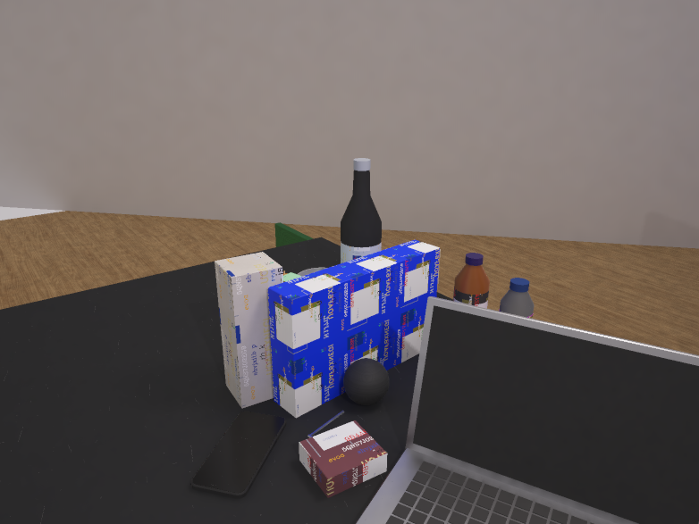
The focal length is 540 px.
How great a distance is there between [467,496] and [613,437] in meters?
0.171

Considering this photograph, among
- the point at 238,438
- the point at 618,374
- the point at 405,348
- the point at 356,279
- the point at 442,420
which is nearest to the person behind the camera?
the point at 618,374

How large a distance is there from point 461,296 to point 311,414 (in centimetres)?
34.3

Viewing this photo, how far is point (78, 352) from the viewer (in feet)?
3.042

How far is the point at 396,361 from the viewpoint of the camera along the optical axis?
34.94 inches

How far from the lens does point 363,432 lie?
27.23 inches

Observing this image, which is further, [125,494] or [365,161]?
[365,161]

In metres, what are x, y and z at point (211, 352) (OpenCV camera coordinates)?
(-0.235, 0.154, 0.929)

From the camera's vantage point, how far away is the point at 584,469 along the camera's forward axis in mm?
592

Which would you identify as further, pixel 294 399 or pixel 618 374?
pixel 294 399

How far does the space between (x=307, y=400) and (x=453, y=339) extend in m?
0.241

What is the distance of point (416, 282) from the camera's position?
0.864 metres

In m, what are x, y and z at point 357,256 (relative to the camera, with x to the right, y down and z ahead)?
(0.014, -0.010, 0.985)

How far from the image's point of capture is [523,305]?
2.886 ft

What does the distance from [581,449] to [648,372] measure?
0.111 metres

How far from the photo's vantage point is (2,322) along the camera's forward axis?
1.025 m

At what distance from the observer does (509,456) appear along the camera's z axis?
629mm

